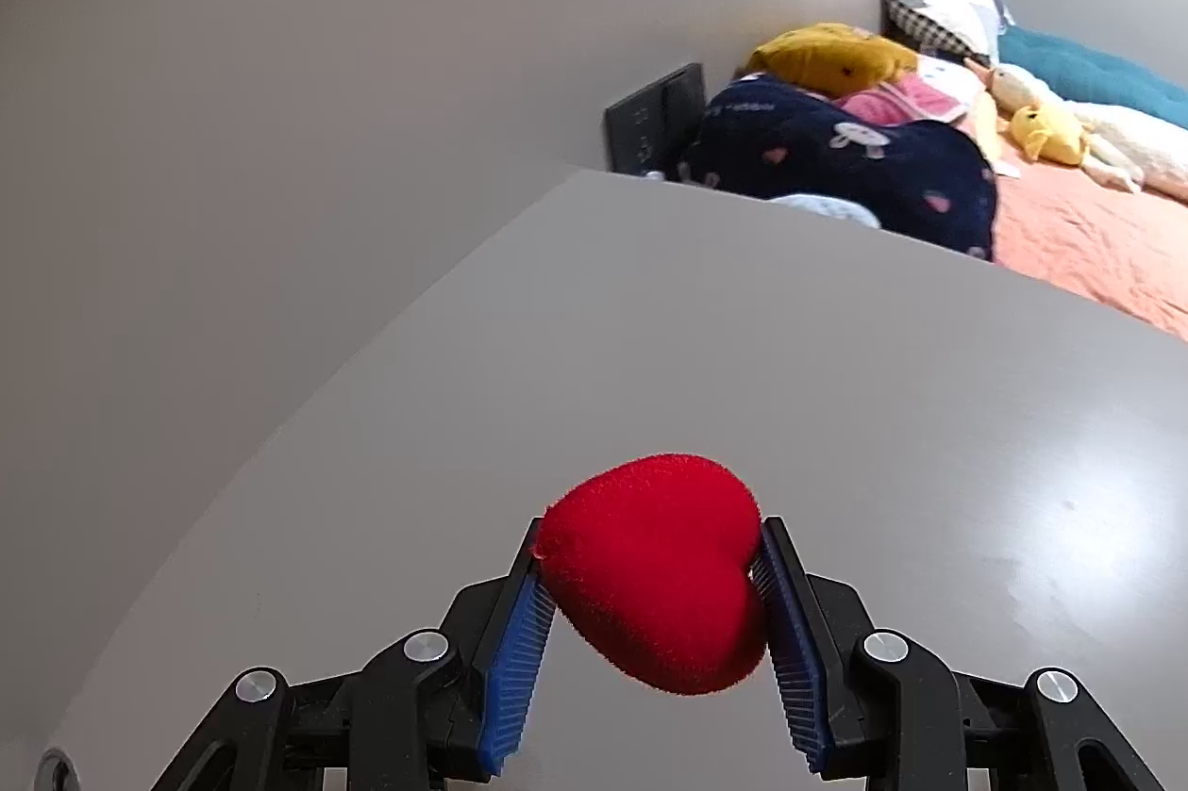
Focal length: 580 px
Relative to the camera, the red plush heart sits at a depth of 4in.
